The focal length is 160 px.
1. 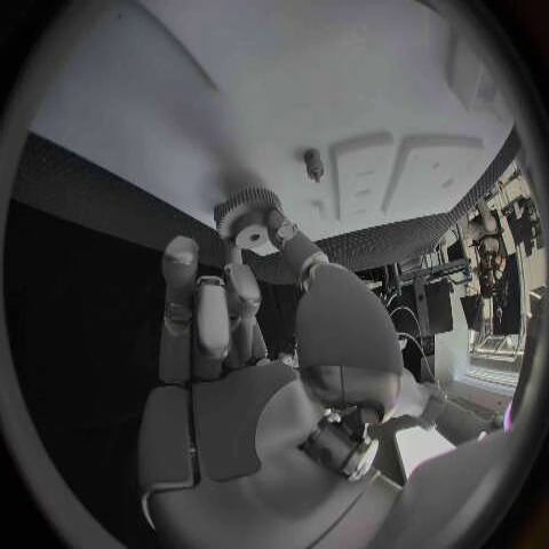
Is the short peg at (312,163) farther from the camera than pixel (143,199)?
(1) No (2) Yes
(1)
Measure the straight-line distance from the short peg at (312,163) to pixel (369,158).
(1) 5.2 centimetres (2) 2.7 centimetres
(1)
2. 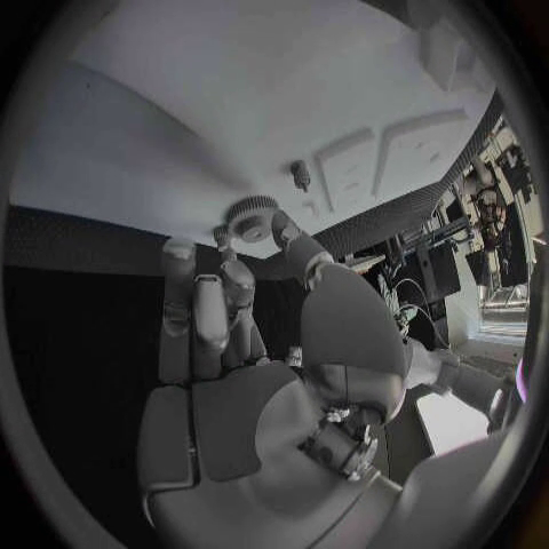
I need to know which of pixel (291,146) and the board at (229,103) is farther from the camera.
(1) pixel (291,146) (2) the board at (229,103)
(1)
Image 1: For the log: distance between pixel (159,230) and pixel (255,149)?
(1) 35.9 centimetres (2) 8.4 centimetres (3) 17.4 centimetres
(3)
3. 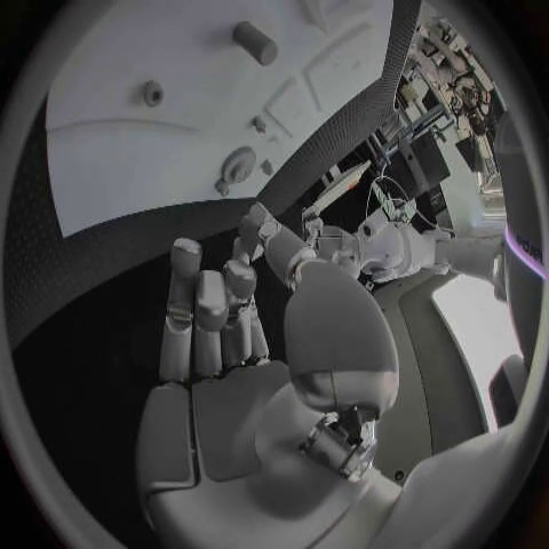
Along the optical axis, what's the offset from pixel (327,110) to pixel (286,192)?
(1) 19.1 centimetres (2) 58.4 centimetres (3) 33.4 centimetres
(3)
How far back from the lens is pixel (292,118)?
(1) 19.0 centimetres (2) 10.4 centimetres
(1)
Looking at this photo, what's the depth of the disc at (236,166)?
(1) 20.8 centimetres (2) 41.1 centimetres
(1)
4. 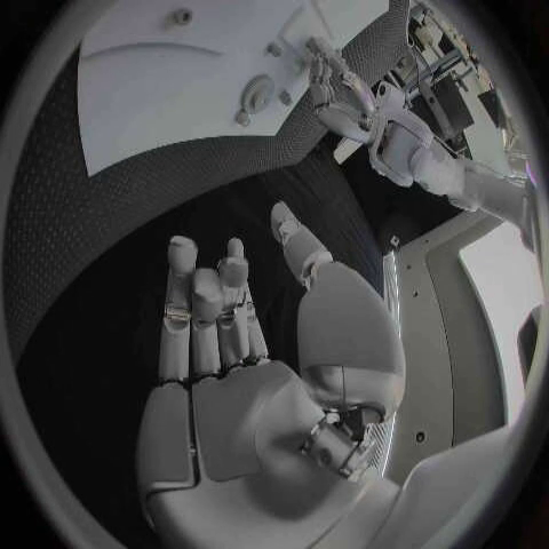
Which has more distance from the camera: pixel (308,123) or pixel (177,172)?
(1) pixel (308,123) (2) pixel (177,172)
(1)
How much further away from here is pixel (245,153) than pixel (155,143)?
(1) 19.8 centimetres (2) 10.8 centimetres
(1)
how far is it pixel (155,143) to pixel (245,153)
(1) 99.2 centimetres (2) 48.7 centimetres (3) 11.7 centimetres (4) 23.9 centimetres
(4)
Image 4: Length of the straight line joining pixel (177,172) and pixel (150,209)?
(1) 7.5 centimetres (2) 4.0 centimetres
(1)
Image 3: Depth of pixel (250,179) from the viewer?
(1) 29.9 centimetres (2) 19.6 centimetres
(1)
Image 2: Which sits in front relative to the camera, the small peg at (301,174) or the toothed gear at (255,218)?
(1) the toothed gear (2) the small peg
(2)
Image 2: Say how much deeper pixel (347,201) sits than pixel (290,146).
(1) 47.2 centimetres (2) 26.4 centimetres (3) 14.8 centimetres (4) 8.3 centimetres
(4)
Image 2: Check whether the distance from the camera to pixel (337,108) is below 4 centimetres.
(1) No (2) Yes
(1)
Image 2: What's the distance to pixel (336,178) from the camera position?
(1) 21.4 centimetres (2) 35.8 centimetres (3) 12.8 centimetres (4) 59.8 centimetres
(3)
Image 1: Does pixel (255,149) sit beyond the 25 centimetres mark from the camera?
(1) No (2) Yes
(1)
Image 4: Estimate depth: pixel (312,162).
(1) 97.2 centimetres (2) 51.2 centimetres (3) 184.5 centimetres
(3)
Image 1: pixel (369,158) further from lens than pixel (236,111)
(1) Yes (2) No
(1)
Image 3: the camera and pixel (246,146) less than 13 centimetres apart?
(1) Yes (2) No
(2)
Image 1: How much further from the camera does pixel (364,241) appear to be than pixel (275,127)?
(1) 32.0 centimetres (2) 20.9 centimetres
(2)
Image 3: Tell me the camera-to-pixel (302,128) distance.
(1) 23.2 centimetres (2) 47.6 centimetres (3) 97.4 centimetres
(1)
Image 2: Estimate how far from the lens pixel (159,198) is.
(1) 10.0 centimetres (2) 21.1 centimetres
(1)
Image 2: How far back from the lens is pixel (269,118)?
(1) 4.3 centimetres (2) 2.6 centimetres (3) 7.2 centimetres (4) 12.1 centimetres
(3)
